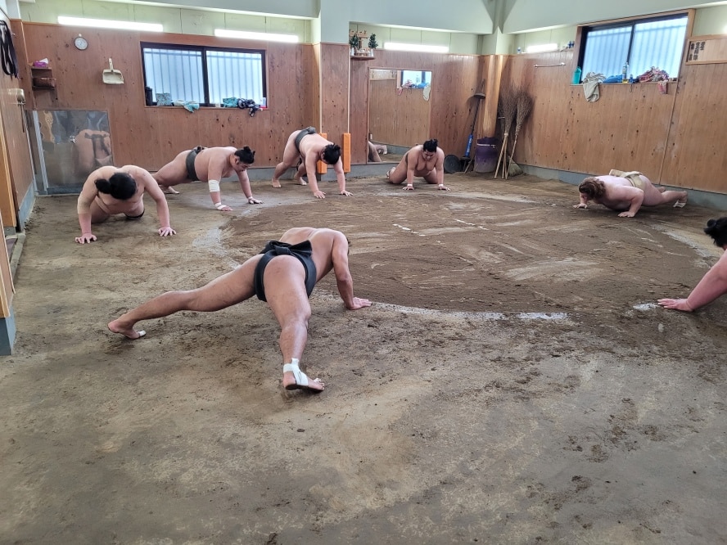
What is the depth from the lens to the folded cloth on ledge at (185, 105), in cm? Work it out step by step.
Edges: (174, 101), (197, 109)
Physical size parallel to the image plane ~ 32.4 cm
Apparent size = sqrt((197 - 174)**2 + (109 - 101)**2) = 24 px
Focal length ~ 520 px
Depth = focal length * physical size / apparent size = 520 * 32.4 / 24 = 702.0 cm
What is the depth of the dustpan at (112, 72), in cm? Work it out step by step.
Edges: (110, 58), (110, 84)
Physical size parallel to the image plane ~ 31.4 cm
Apparent size = 84 - 58 = 26 px
Depth = focal length * physical size / apparent size = 520 * 31.4 / 26 = 628.0 cm
